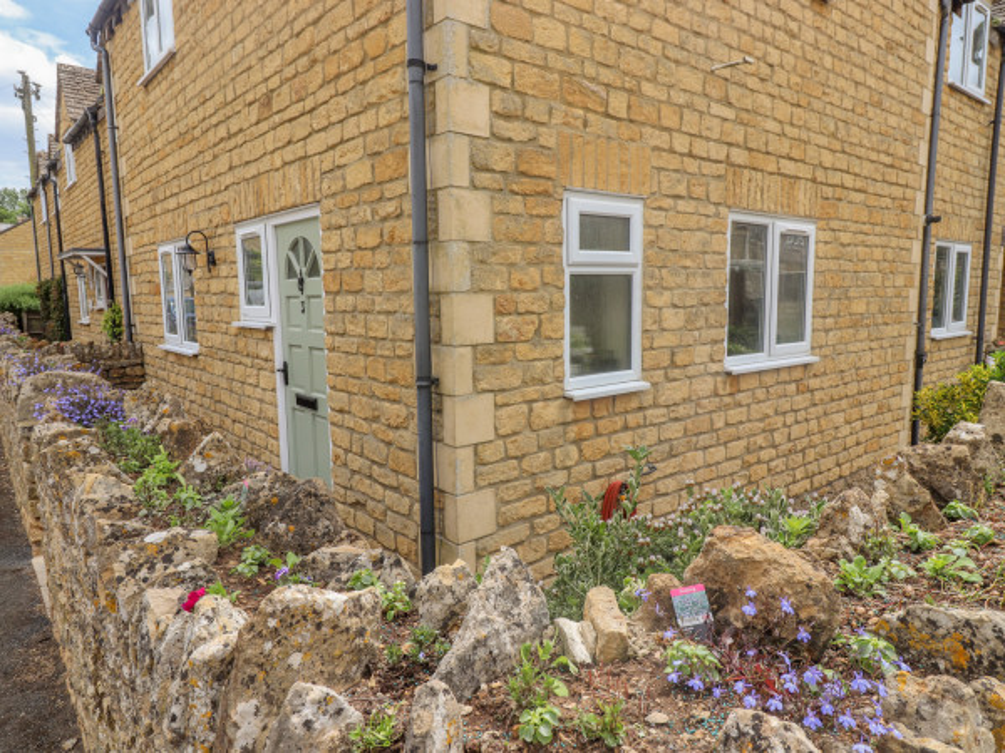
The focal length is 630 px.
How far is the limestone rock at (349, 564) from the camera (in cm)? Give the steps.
Endpoints: (297, 567), (413, 573)
True size ~ 40.2 cm
Apparent size = sqrt((413 - 297)**2 + (573 - 567)**2) = 116 px
Distance = focal length * true size / apparent size = 630 * 40.2 / 116 = 218.3 cm
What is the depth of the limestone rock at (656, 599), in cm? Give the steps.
Endpoints: (656, 573), (655, 631)
True size ~ 18.2 cm
Apparent size = sqrt((656 - 655)**2 + (631 - 573)**2) = 58 px
Distance = focal length * true size / apparent size = 630 * 18.2 / 58 = 197.7 cm
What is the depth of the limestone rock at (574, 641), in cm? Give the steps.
Endpoints: (574, 620), (574, 664)
True size ~ 12.6 cm
Apparent size = 664 - 620 = 44 px
Distance = focal length * true size / apparent size = 630 * 12.6 / 44 = 180.4 cm
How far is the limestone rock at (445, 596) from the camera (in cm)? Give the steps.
Endpoints: (461, 559), (431, 630)
True size ~ 23.3 cm
Apparent size = sqrt((461 - 431)**2 + (630 - 559)**2) = 77 px
Distance = focal length * true size / apparent size = 630 * 23.3 / 77 = 190.6 cm
